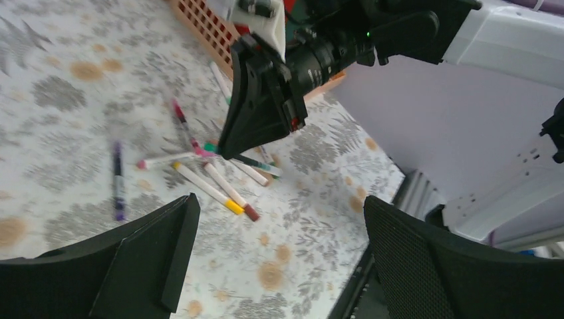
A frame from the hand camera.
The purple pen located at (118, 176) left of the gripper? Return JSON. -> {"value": true}
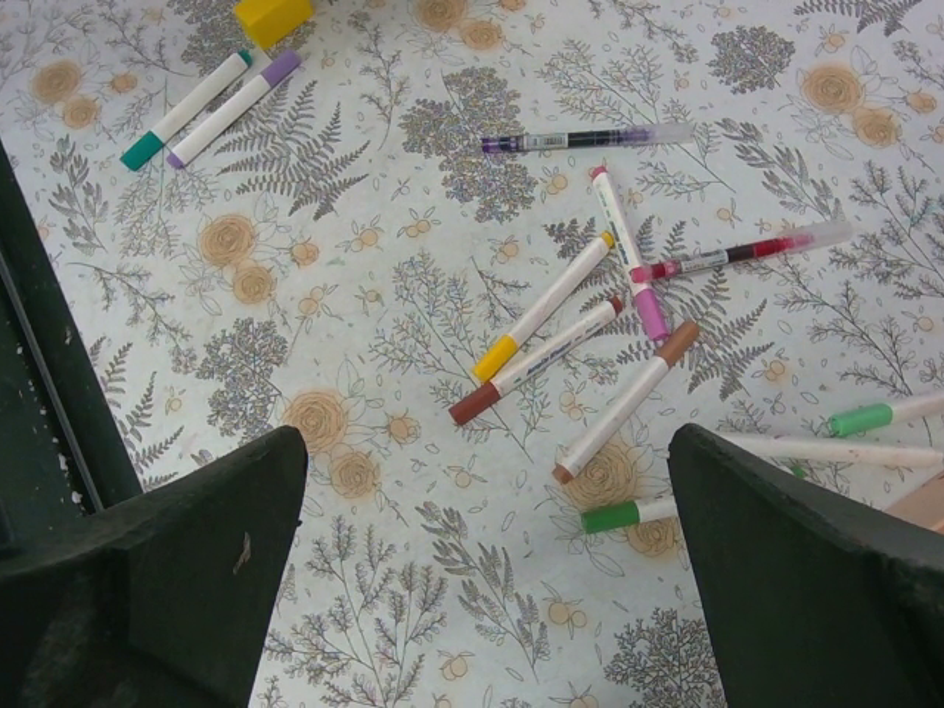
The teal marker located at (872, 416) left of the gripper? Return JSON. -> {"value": false}
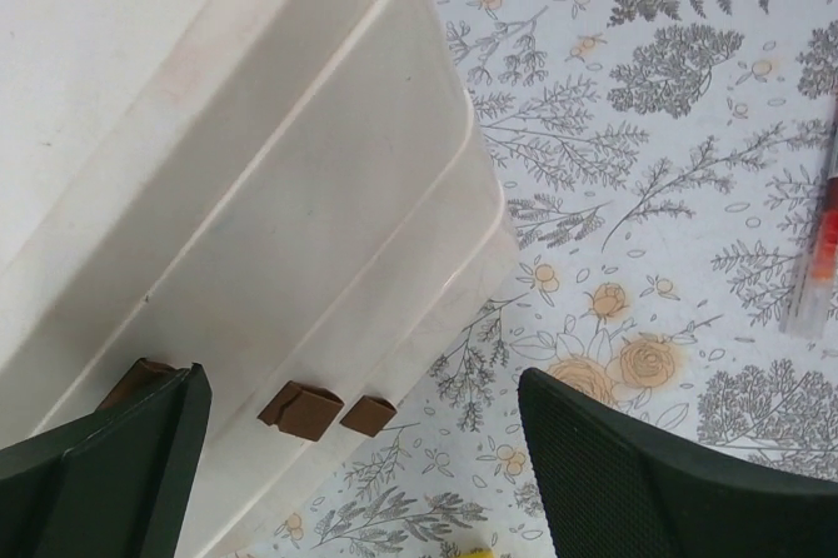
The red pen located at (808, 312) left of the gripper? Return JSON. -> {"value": false}
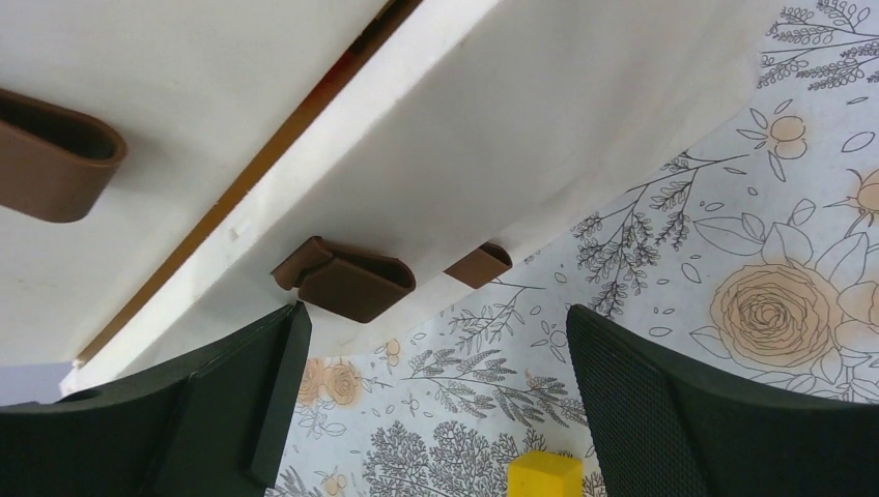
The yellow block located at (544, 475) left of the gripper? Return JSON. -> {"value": false}
